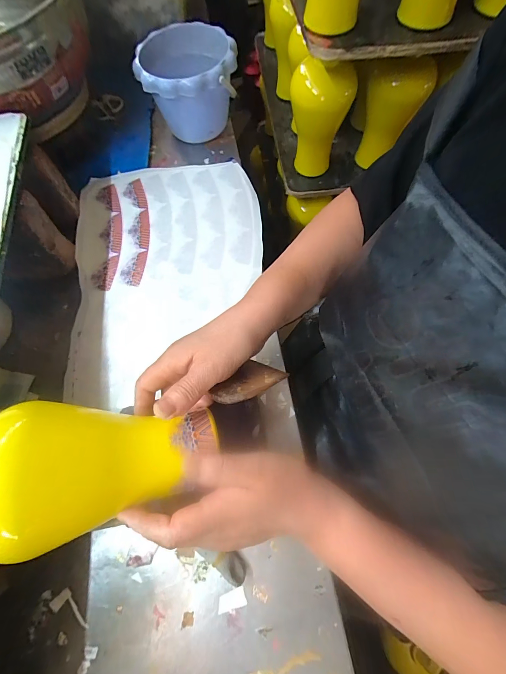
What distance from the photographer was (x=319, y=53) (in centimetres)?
37.6

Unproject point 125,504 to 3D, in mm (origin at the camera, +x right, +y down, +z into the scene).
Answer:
(-94, 124, 223)

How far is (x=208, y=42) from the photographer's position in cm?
49.6

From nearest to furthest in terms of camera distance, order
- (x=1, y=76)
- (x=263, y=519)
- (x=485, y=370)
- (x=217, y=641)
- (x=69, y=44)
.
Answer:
(x=485, y=370) < (x=263, y=519) < (x=217, y=641) < (x=1, y=76) < (x=69, y=44)

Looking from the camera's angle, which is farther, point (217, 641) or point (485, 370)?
point (217, 641)

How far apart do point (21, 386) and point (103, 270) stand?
0.19 metres

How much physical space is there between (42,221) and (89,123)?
305 millimetres

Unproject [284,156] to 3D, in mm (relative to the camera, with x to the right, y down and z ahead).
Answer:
(68, -386, 643)

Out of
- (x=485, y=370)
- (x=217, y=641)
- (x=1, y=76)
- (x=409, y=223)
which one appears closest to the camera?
(x=485, y=370)

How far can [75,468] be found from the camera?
0.22 m

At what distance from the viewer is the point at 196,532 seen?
21.2 centimetres

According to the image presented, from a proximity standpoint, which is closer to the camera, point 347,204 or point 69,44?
point 347,204

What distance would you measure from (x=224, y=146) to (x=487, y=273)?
20.61 inches

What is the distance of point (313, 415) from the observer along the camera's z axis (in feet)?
1.17

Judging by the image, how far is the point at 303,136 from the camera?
1.665 ft

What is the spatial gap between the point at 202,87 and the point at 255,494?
1.750 ft

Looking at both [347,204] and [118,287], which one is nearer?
[347,204]

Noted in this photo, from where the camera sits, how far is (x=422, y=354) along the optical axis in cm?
20.0

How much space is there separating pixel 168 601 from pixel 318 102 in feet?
2.21

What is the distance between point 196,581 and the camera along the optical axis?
1.001ft

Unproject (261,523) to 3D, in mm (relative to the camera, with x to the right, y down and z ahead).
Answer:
(6, 138, 223)

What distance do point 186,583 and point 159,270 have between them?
0.38m

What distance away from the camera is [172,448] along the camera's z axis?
23.8cm
